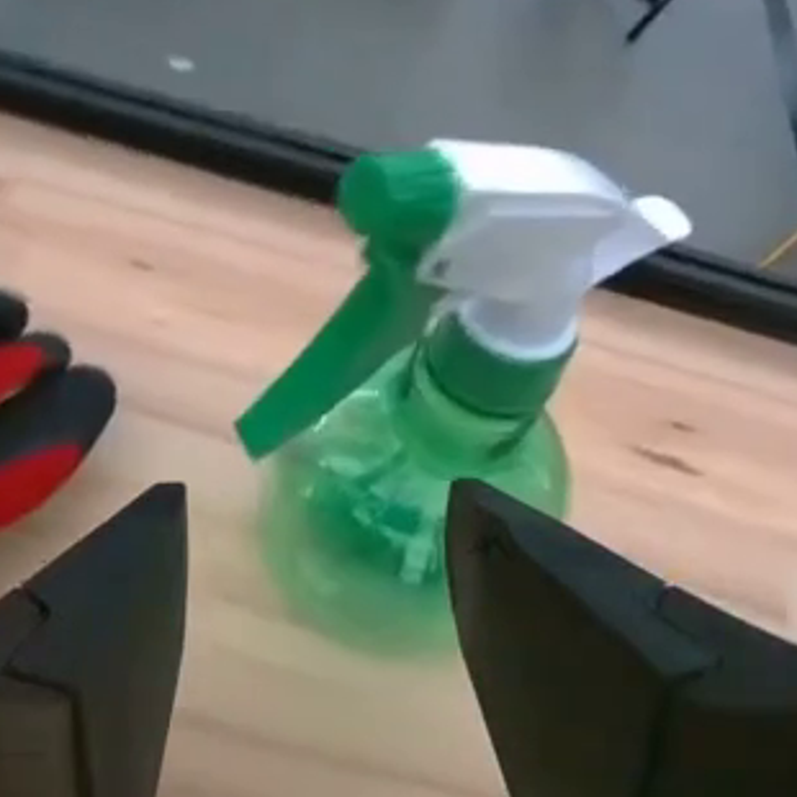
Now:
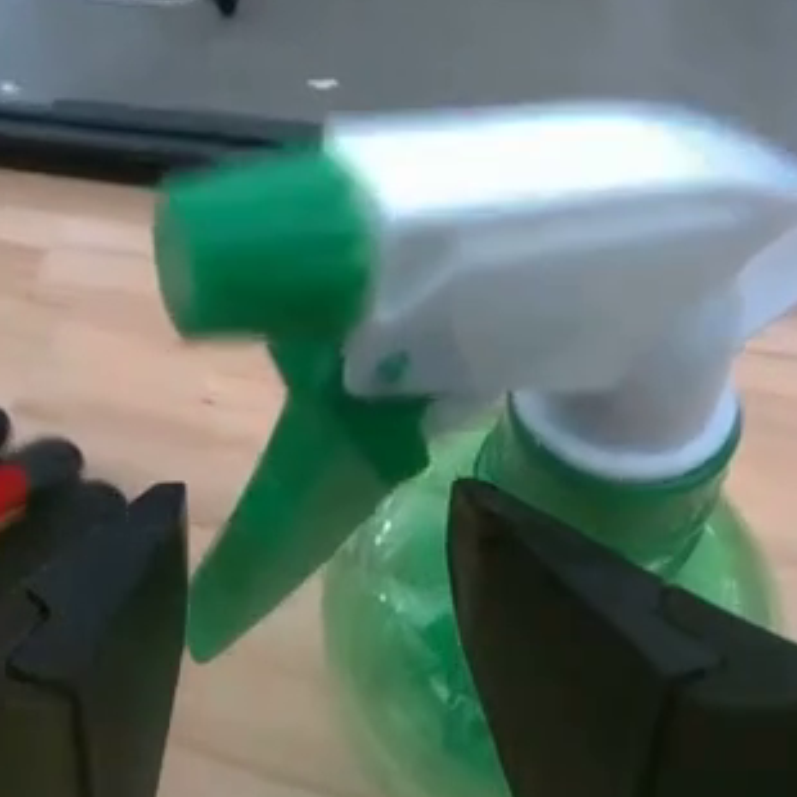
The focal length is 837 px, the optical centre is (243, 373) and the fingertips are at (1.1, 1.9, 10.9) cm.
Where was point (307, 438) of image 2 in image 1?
[373, 306]
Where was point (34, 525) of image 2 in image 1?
[43, 393]
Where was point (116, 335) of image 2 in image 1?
[71, 259]
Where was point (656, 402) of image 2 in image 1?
[541, 315]
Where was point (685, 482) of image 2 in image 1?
[543, 366]
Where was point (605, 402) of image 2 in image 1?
[515, 311]
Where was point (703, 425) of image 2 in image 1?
[560, 334]
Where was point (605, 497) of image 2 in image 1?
[504, 370]
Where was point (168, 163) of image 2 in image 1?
[121, 121]
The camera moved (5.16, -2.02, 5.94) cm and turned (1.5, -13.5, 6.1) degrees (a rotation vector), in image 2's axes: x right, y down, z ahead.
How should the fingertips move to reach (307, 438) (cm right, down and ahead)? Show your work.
In image 1: (373, 306)
Lens distortion: small
With the camera's turn undone = (373, 306) rotated by (-1.5, 13.5, -6.1) degrees = (578, 299)
Disparity in x = 578 − 307 = 271 px
Pixels from centre = 578 − 243 = 335 px
Depth = (focal length × move right − pixels from centre × move ahead) / disparity = (837 × 5.16 − 335 × 5.94) / 271 = (4318.92 − 1989.9) / 271 = 2329.02 / 271 = 8.6 cm
Right of the camera = (x − centre x) × depth / focal length = (307 − 243) × 8.6 / 837 = 0.7 cm
Down from the camera = (y − centre y) × depth / focal length = (438 − 373) × 8.6 / 837 = 0.7 cm
Offset = (right, down, depth) − fingertips = (0.7, 0.7, 8.6) − (1.1, 1.9, 10.9) = (-0.4, -1.2, -2.3) cm
Would the fingertips close on that exact spot? no
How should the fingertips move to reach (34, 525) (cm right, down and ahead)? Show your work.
In image 1: (43, 393)
Lens distortion: small
With the camera's turn undone = (43, 393) rotated by (-1.5, 13.5, -6.1) degrees = (248, 424)
Disparity in x = 248 − 34 = 214 px
Pixels from centre = 248 − 243 = 5 px
Depth = (focal length × move right − pixels from centre × move ahead) / disparity = (837 × 5.16 − 5 × 5.94) / 214 = (4318.92 − 29.7) / 214 = 4289.22 / 214 = 20.0 cm
Right of the camera = (x − centre x) × depth / focal length = (34 − 243) × 20.0 / 837 = -5.0 cm
Down from the camera = (y − centre y) × depth / focal length = (525 − 373) × 20.0 / 837 = 3.6 cm
Offset = (right, down, depth) − fingertips = (-5.0, 3.6, 20.0) − (1.1, 1.9, 10.9) = (-6.1, 1.7, 9.1) cm
Would the fingertips close on that exact spot? no
